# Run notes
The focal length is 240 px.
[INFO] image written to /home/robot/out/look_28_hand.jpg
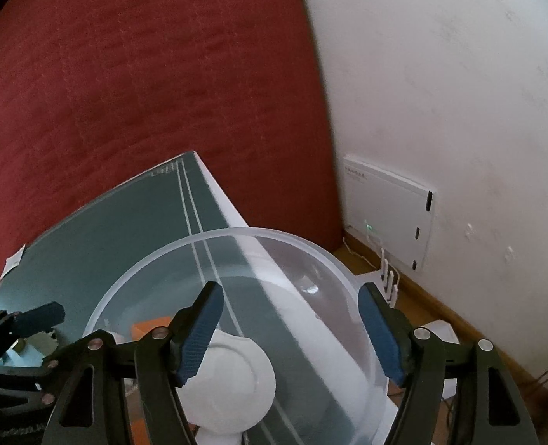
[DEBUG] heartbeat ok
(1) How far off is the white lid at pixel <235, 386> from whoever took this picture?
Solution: 11.3 cm
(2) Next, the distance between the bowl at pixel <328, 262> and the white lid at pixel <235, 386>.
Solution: 10.4 cm
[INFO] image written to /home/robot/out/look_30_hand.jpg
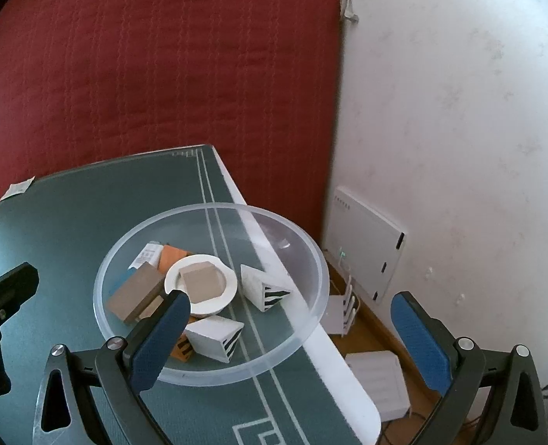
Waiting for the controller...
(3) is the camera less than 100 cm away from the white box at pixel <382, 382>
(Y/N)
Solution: Y
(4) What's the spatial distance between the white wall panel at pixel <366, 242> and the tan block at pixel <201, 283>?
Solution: 80.6 cm
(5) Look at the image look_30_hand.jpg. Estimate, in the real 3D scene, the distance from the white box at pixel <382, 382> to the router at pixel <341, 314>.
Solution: 38.9 cm
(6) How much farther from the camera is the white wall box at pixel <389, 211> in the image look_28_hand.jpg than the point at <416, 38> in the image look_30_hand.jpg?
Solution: 32.8 cm
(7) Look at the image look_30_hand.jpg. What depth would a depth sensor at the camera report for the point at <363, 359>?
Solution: 77.9 cm
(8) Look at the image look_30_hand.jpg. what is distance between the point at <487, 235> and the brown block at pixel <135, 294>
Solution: 70.4 cm
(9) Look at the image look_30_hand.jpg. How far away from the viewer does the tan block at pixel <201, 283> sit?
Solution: 19.7 cm
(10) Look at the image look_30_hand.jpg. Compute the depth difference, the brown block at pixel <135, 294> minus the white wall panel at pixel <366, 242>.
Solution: -70.9 cm
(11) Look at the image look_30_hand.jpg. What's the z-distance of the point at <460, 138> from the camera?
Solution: 44.9 cm
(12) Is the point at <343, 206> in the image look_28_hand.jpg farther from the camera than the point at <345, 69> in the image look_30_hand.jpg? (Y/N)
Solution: Y
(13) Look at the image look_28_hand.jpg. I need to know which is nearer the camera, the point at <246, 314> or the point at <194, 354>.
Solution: the point at <194, 354>
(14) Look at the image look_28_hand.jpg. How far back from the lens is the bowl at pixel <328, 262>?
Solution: 16.6 cm
